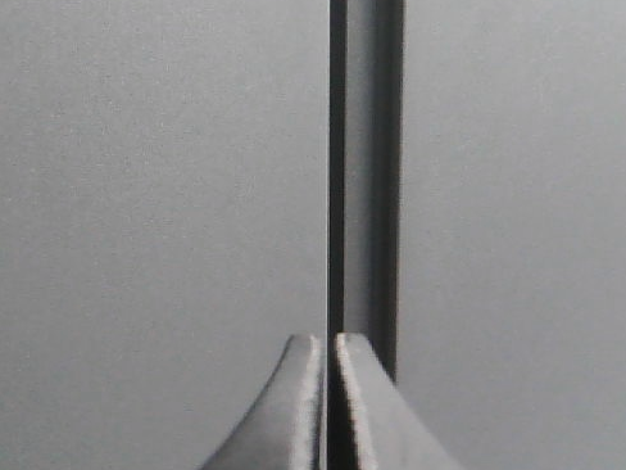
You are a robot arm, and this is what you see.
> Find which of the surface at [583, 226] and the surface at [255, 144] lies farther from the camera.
surface at [583, 226]
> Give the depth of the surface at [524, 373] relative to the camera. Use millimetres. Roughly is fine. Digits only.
529
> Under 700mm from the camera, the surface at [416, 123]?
Yep
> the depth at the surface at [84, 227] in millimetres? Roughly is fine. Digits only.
349
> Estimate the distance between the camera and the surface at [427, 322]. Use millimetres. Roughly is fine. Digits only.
482
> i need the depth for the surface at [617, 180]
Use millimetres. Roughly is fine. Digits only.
524
